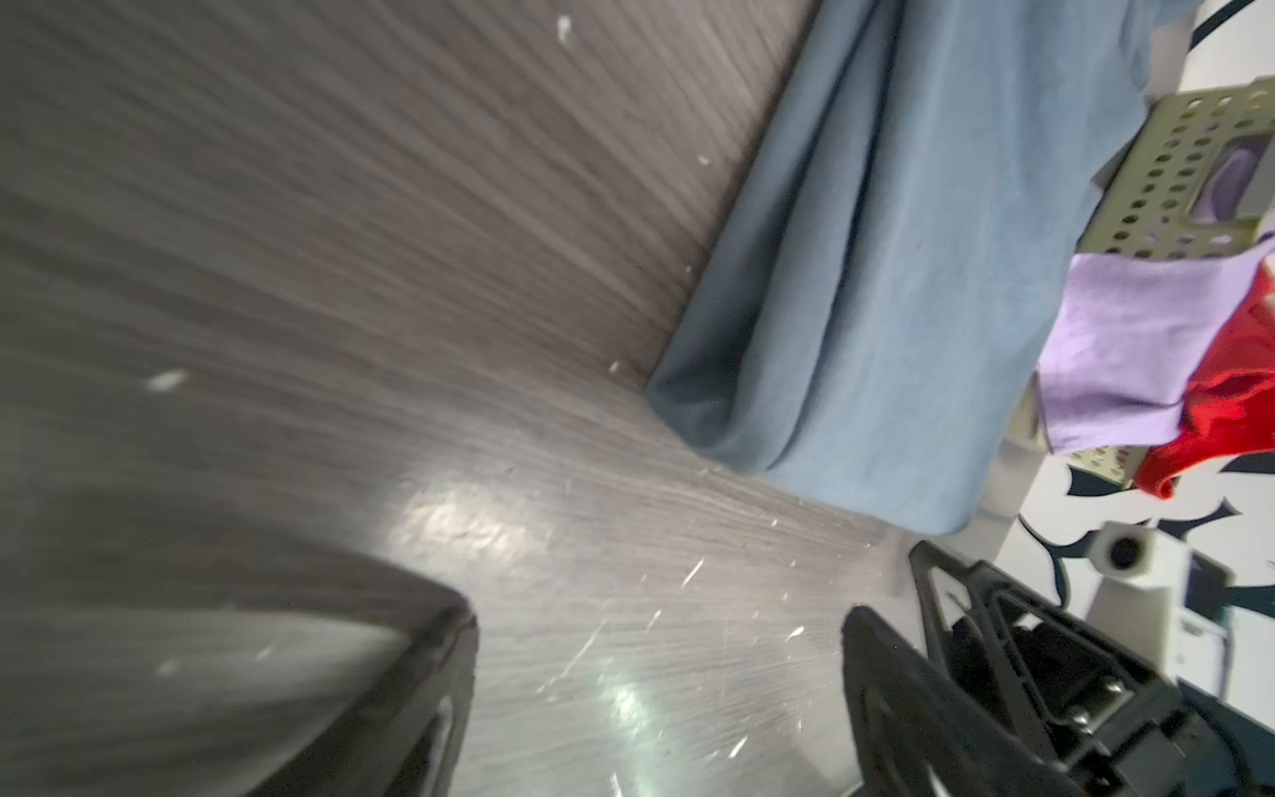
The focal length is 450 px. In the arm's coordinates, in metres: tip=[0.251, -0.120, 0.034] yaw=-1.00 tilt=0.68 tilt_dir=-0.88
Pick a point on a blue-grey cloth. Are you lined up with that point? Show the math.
Blue-grey cloth: at (843, 374)
Going straight down, the gripper lands at: (581, 564)
Gap right in the image ~ 0.062 m
Gap up in the image ~ 0.042 m
Image right, in the arm's axes = (cos(yaw), sin(yaw)) = (cos(-1.00), sin(-1.00)) = (0.540, -0.841)
Image up, in the arm's axes = (-sin(yaw), cos(yaw)) = (0.841, 0.540)
Move = gap right * image right + gap up * image up = 0.062 * (0.540, -0.841) + 0.042 * (0.841, 0.540) = (0.069, -0.029) m
New position = tip + move = (0.251, -0.120) + (0.069, -0.029) = (0.320, -0.149) m
Length of the move = sqrt(0.069**2 + (-0.029)**2) = 0.075 m
Lined up (within 0.02 m)? 0.075 >= 0.02, so no
